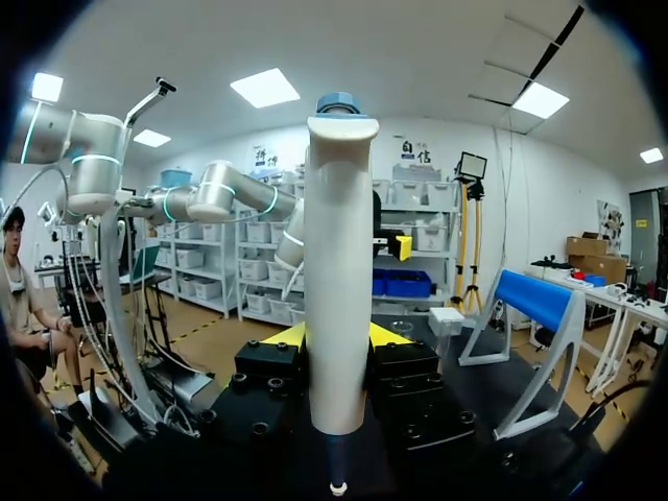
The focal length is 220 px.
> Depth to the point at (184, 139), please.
274.5 centimeters.
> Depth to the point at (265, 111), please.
235.1 centimeters.
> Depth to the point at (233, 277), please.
269.9 centimeters.
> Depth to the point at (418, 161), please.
239.2 centimeters.
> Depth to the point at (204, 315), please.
237.4 centimeters.
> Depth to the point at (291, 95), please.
199.5 centimeters.
